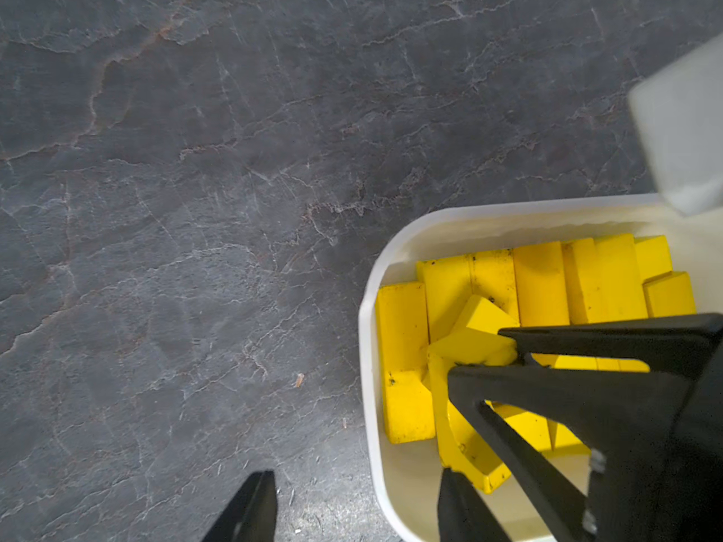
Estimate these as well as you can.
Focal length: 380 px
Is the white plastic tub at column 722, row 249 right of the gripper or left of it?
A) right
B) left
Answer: A
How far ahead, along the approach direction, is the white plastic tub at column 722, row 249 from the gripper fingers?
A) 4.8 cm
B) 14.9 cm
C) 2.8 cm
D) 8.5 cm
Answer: B
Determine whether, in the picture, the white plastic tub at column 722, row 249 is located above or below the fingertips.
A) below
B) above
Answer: B
